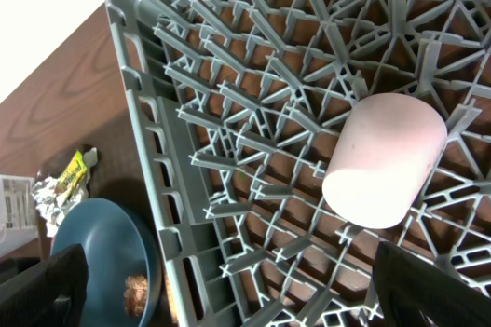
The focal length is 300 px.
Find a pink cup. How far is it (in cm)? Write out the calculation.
Position in the image: (390, 144)
Edge pixels: (351, 221), (412, 98)
Span in pixels = sqrt((412 - 351)^2 + (221 - 98)^2) = 137 px
Physical span: about 10.1 cm
Distance = focal length * physical span / span in pixels = 300 * 10.1 / 137 = 22.1 cm
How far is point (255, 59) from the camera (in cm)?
36.9
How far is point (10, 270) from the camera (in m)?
0.581
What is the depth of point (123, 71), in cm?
34.7
